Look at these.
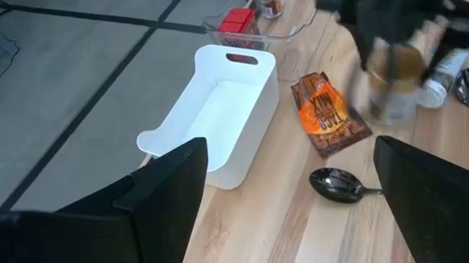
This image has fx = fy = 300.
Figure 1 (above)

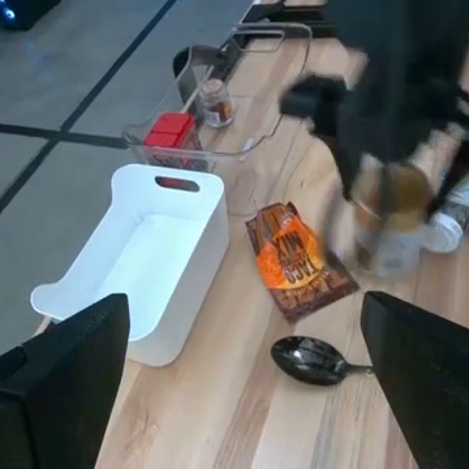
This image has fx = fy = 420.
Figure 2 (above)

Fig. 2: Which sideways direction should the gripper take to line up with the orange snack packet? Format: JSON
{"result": "right"}

